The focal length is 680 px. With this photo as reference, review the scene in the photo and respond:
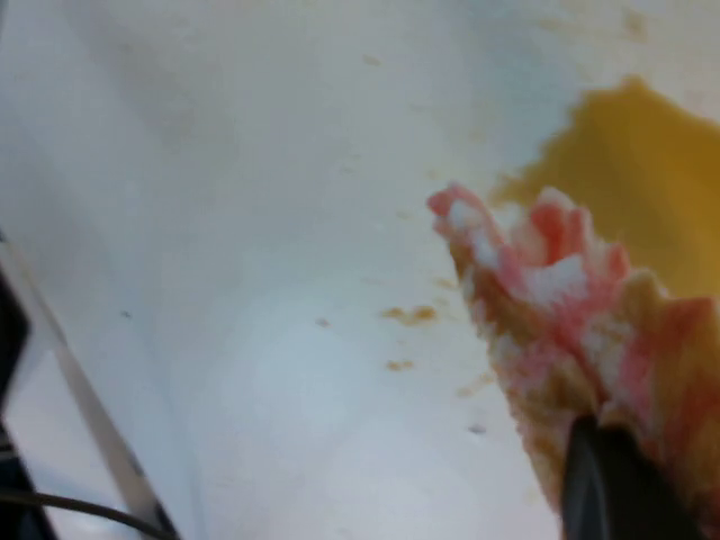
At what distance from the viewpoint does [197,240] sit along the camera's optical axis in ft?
1.220

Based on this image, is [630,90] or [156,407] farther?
[156,407]

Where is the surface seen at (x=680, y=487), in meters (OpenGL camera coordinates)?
(0.046, -0.030, -0.097)

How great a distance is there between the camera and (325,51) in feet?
1.014

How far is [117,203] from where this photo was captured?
405 mm

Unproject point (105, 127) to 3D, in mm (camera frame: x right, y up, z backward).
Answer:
(-144, 88, -402)

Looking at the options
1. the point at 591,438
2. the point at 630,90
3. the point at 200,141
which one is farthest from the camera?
the point at 200,141

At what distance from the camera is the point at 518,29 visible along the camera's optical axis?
276mm

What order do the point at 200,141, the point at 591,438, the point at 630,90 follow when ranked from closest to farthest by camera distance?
the point at 591,438 → the point at 630,90 → the point at 200,141

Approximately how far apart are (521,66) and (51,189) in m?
0.310

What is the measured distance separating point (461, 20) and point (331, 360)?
172mm

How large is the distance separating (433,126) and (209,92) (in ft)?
0.403

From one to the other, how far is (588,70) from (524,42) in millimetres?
29

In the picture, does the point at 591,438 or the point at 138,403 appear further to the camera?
the point at 138,403

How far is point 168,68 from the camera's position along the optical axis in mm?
363

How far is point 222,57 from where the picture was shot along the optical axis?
33.8 centimetres

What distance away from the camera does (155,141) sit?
377 millimetres

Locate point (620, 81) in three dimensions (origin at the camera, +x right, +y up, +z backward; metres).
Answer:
(0.101, 0.074, -0.258)

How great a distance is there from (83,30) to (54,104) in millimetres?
54

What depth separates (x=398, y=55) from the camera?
0.295m

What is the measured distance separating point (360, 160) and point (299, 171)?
3.1 cm

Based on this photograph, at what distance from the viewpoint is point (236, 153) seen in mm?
341

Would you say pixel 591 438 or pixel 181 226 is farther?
pixel 181 226
